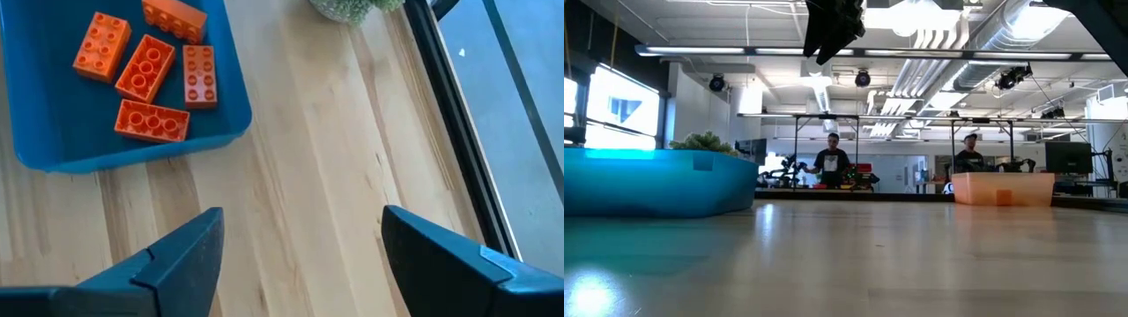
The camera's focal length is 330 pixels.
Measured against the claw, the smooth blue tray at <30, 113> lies left.
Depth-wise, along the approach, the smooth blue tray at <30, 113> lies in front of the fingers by 7 in.
